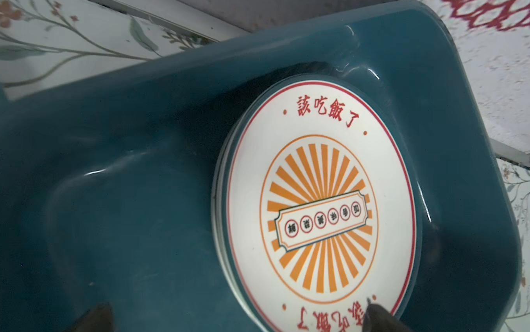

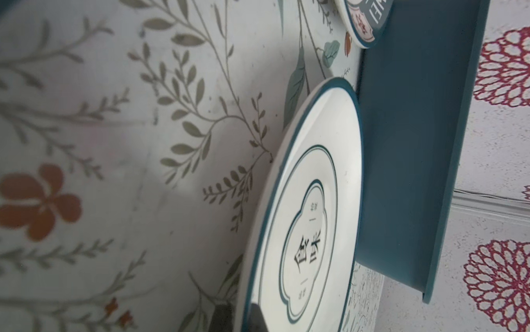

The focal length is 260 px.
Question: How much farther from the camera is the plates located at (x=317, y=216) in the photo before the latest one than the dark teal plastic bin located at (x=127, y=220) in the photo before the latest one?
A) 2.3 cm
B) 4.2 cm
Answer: B) 4.2 cm

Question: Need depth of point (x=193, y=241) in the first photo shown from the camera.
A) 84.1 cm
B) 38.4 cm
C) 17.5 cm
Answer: C) 17.5 cm

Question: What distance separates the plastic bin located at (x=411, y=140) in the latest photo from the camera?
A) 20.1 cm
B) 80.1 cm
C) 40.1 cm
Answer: A) 20.1 cm

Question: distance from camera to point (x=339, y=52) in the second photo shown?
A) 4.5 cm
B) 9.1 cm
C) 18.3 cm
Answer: C) 18.3 cm

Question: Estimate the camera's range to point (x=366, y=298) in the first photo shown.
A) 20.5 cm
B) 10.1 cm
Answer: A) 20.5 cm

